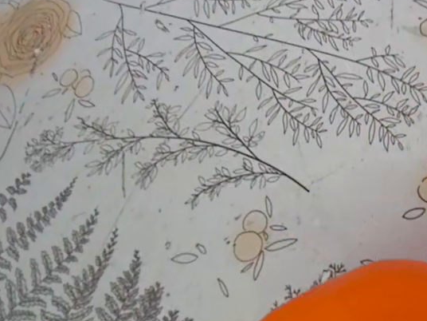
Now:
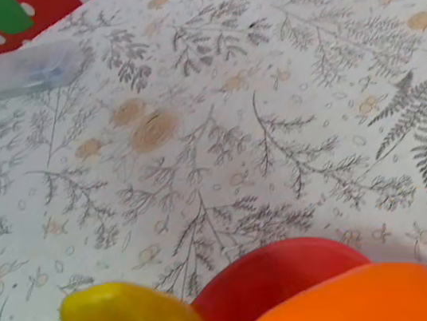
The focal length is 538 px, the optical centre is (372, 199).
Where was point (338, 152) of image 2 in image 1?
out of view
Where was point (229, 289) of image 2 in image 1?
out of view
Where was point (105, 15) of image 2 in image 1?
out of view
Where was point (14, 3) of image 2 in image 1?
out of view
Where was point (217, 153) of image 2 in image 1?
out of view
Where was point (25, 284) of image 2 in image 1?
out of view
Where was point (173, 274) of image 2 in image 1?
out of view
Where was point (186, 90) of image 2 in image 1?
out of view
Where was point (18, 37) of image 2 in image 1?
out of view
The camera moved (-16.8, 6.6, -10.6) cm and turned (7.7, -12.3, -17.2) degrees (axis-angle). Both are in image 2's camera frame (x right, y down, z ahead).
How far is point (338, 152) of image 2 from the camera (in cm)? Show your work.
In image 1: out of view, so can't triangulate
Depth ~ 33.5 cm
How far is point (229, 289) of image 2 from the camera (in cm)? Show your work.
In image 1: out of view, so can't triangulate
Depth ~ 23.6 cm
